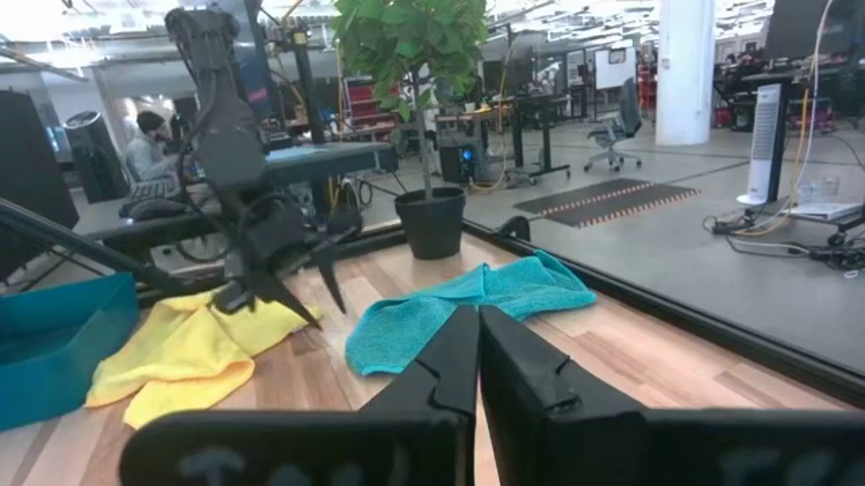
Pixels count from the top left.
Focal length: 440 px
Prompt: Which side of the fingers is the small teal microfiber towel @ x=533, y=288 on, and how far over in m? Format: JSON Count right as positive.
Response: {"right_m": 0.110}

Prompt: How far forward until the jaws are level with the small teal microfiber towel in m? Format: JSON
Response: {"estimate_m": 0.391}

